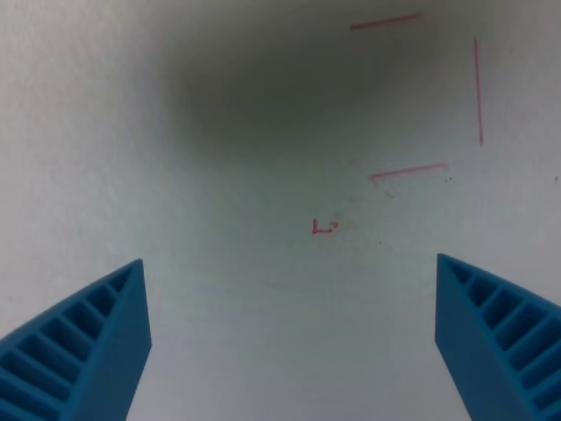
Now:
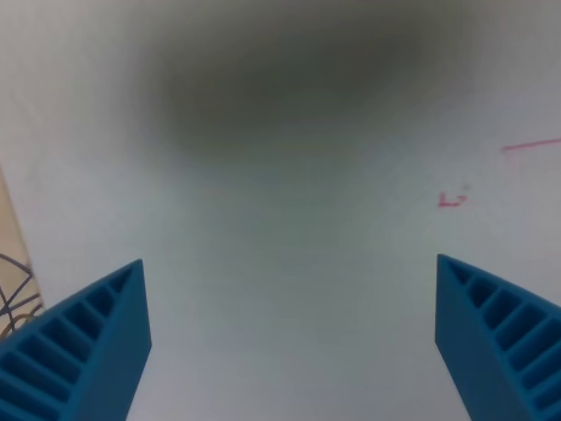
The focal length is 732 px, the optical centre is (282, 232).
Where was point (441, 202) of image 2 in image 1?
[309, 230]
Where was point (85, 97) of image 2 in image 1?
out of view
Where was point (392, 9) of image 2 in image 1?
[242, 43]
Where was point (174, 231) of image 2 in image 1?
[46, 262]
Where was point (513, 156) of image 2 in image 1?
[374, 184]
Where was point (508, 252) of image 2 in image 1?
[378, 277]
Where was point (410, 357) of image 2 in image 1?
[291, 381]
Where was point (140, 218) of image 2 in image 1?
[11, 250]
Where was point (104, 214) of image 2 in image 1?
out of view
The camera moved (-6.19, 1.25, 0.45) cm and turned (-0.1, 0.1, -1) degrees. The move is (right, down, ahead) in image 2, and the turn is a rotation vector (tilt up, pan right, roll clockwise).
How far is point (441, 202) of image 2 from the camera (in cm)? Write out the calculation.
In image 1: (309, 230)
Lens distortion: small
With the camera's turn undone = (309, 230) rotated by (0.1, -0.1, 1) degrees = (308, 229)
Shift in x = 308 - 441 = -133 px
Pixels from centre = 308 - 282 = 26 px
Depth = (focal length × move right - pixels from centre × move ahead) / shift = (732 × (-6.19) - 26 × 0.45) / (-133) = (-4531.08 - 11.7) / (-133) = -4542.78 / (-133) = 34.2 cm
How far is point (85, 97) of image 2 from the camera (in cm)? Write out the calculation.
In image 1: out of view, so can't triangulate
Depth ≈ 32.1 cm
